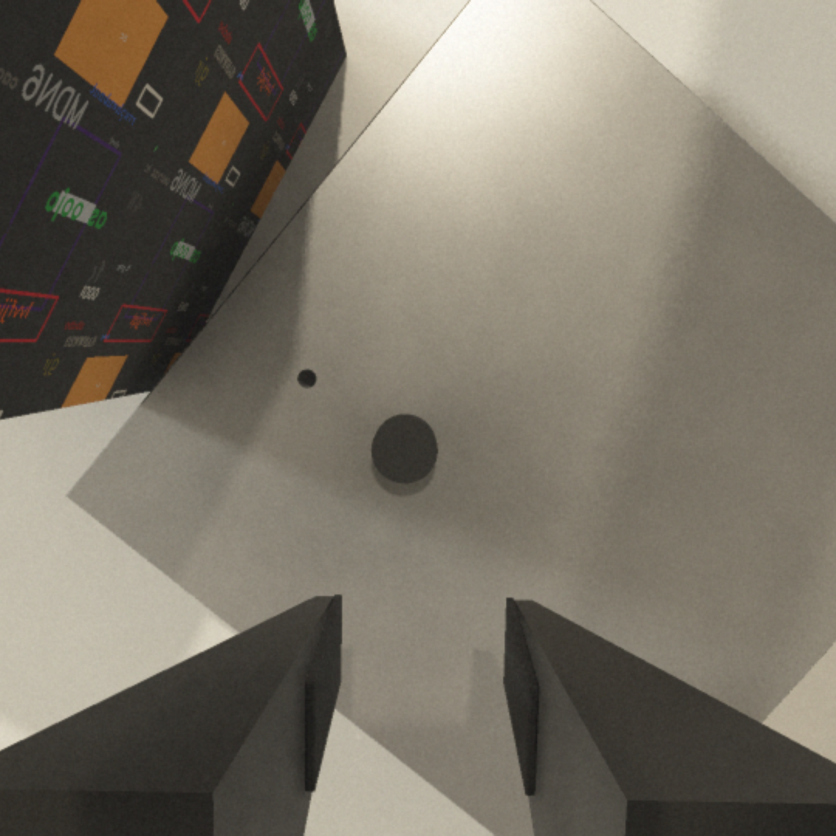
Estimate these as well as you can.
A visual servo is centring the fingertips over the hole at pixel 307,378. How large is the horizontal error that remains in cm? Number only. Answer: 5.1
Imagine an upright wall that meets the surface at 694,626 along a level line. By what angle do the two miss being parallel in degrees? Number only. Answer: 90
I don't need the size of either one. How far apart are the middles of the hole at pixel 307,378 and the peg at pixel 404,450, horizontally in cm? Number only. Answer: 2.8
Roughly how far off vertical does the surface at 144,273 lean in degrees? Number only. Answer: 0
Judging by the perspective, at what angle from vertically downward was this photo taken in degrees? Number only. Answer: 5
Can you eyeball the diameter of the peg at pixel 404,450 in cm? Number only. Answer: 1.5
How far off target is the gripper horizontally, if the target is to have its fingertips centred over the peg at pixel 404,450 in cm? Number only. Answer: 2.7
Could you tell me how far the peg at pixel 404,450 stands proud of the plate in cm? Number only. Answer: 0.9
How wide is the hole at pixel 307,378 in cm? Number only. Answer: 0.5
